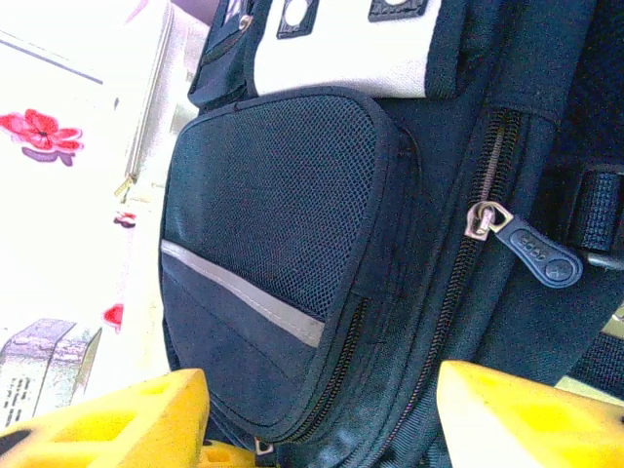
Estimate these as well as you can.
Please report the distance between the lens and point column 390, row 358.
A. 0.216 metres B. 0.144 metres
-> B
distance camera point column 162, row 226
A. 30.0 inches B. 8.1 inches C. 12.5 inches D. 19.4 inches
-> C
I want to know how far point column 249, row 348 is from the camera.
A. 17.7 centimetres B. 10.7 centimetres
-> A
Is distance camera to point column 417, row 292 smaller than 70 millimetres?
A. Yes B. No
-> B
